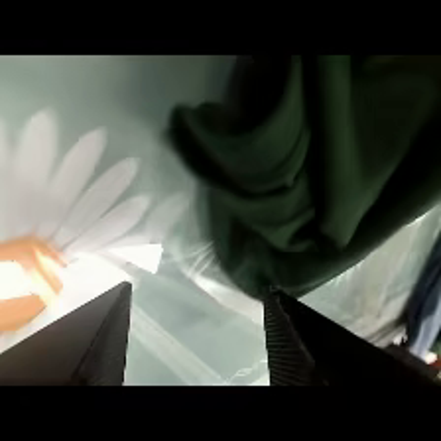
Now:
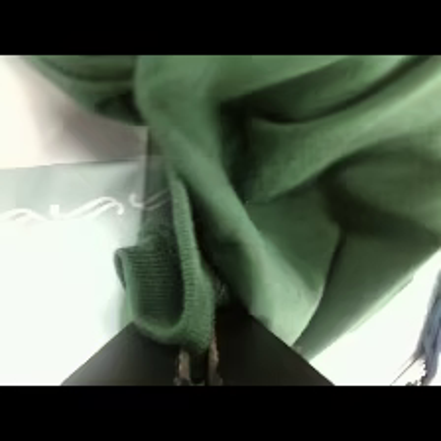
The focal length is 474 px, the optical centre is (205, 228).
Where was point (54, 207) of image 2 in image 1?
out of view
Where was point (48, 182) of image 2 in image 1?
out of view
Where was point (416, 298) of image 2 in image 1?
[416, 256]
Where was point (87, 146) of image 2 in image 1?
out of view
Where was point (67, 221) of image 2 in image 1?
out of view
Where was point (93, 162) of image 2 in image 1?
out of view
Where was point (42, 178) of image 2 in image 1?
out of view
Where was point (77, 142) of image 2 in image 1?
out of view
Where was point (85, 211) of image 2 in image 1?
out of view
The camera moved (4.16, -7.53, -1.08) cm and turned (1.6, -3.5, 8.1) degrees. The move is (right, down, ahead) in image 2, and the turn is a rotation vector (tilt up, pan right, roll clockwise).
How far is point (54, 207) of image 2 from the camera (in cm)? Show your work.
In image 1: out of view, so can't triangulate
Depth by eye ≈ 17.4 cm
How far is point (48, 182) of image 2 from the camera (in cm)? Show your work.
In image 1: out of view, so can't triangulate
Depth by eye ≈ 16.8 cm
